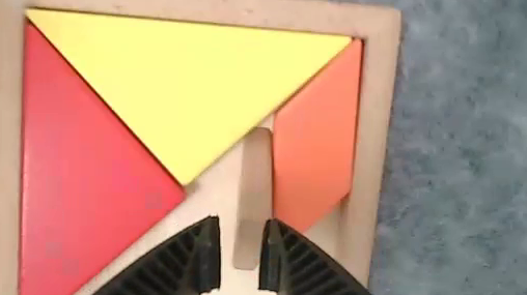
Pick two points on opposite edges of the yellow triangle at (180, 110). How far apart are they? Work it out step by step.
Actual size ≈ 4.6 cm
Endpoints: (175, 176), (189, 23)
Apparent size = √((189 − 175)² + (176 − 23)²) = 154 px
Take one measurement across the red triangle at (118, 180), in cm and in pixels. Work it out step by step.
Actual size ≈ 4.6 cm
Endpoints: (22, 179), (176, 182)
Apparent size = √((176 − 22)² + (182 − 179)²) = 154 px
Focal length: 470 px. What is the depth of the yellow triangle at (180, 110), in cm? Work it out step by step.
Distance from the camera = focal length × actual size ÷ apparent size = 470 × 4.6 ÷ 154 = 14.0 cm
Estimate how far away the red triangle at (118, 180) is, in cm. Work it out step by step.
Distance from the camera = focal length × actual size ÷ apparent size = 470 × 4.6 ÷ 154 = 14.0 cm
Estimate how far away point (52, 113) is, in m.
0.139
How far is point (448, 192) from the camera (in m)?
0.163
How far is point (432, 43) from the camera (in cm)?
15.5
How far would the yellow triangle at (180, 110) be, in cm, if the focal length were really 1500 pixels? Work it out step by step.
Distance from the camera = focal length × actual size ÷ apparent size = 1500 × 4.6 ÷ 154 = 44.8 cm
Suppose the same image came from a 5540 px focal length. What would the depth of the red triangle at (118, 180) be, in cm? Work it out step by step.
Distance from the camera = focal length × actual size ÷ apparent size = 5540 × 4.6 ÷ 154 = 165.5 cm
